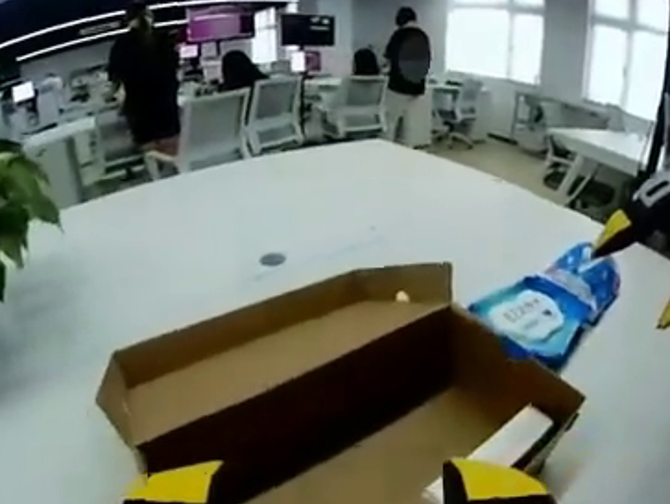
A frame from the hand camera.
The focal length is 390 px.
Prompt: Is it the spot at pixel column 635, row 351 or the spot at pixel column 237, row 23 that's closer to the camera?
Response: The nearer to the camera, of the spot at pixel column 635, row 351 and the spot at pixel column 237, row 23, is the spot at pixel column 635, row 351.

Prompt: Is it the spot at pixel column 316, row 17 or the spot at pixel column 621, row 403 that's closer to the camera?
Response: The nearer to the camera, of the spot at pixel column 316, row 17 and the spot at pixel column 621, row 403, is the spot at pixel column 621, row 403.

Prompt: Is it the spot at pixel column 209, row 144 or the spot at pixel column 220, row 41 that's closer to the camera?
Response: The nearer to the camera, of the spot at pixel column 209, row 144 and the spot at pixel column 220, row 41, is the spot at pixel column 209, row 144.

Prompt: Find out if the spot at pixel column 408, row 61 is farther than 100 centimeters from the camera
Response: yes

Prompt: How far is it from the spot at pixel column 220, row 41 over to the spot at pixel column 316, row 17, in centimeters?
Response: The Euclidean distance from the spot at pixel column 220, row 41 to the spot at pixel column 316, row 17 measures 106 centimeters.

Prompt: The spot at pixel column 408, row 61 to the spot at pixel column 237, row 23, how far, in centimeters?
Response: A straight line from the spot at pixel column 408, row 61 to the spot at pixel column 237, row 23 would be 158 centimeters long.

